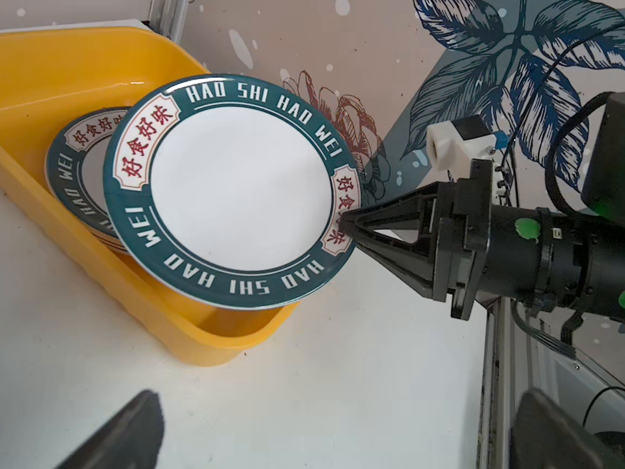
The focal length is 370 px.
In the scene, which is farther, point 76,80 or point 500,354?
point 500,354

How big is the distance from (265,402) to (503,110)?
1.404 feet

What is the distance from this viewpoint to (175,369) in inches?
12.43

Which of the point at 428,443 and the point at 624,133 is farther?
the point at 428,443

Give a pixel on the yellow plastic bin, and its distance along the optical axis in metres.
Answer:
[41,62], 0.378 metres

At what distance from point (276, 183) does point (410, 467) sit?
10.82 inches

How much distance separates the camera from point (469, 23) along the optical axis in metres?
0.427

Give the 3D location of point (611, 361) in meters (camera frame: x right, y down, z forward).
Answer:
(0.485, 0.190, 0.586)

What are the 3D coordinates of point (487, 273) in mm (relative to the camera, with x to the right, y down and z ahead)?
(109, 22, 225)

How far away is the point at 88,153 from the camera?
359mm

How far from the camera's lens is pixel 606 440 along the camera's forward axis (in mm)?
312

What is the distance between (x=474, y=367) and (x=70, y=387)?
42.4 centimetres

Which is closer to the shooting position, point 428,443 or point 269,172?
point 269,172

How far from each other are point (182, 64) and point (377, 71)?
10.41 inches

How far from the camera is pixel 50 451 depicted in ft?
0.835

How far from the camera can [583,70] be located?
397mm

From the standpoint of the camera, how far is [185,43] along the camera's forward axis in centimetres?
65.4

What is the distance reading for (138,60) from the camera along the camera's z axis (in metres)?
0.456
